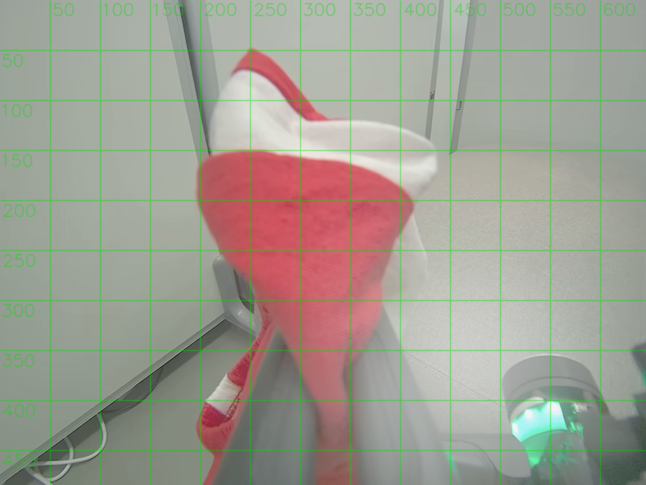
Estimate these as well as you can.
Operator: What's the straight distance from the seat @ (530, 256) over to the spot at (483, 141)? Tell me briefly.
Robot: Just about 921 mm.
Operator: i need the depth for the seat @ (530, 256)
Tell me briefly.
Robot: The depth is 481 mm.
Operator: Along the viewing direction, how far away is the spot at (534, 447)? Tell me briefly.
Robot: The depth is 127 mm.
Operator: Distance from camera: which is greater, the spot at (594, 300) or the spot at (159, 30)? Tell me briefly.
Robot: The spot at (159, 30) is further.
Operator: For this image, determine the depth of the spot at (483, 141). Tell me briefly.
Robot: 1239 mm or so.
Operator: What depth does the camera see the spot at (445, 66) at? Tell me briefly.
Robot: About 1186 mm.
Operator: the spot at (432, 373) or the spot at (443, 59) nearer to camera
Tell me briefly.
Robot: The spot at (432, 373) is in front.
